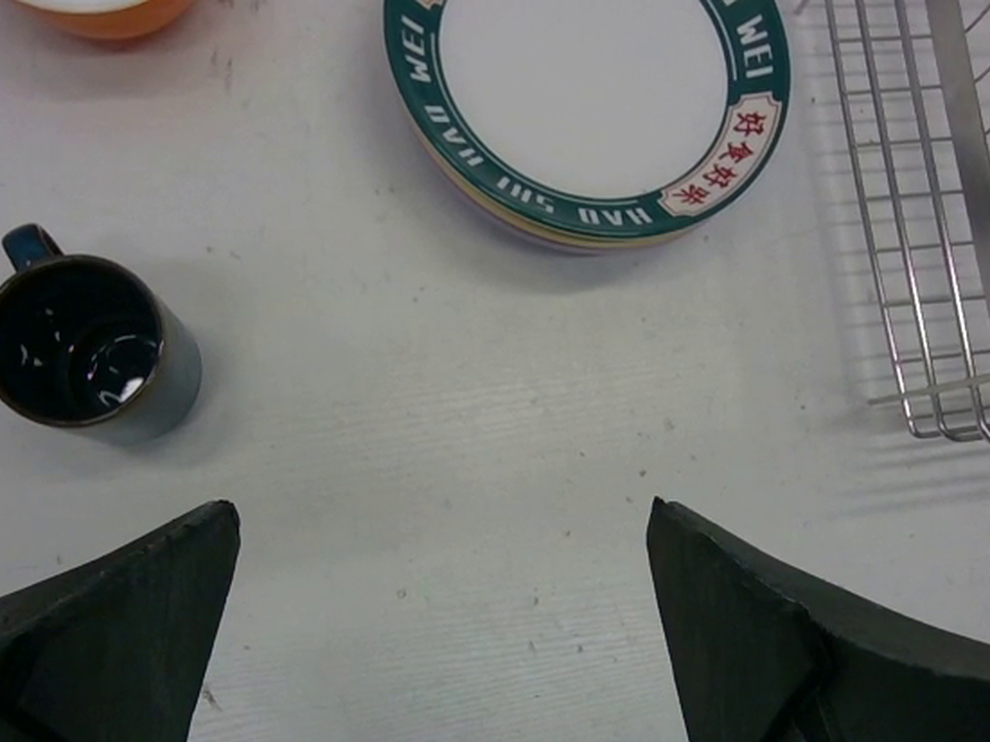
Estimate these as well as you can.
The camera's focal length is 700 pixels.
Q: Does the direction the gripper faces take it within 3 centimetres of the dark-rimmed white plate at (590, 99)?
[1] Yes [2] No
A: [2] No
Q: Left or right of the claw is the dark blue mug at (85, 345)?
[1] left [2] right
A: [1] left
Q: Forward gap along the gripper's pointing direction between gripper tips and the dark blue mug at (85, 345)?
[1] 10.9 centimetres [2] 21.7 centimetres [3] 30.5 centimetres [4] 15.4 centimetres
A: [4] 15.4 centimetres
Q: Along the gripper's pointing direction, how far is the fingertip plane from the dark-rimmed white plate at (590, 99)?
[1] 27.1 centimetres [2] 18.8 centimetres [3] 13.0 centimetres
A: [1] 27.1 centimetres
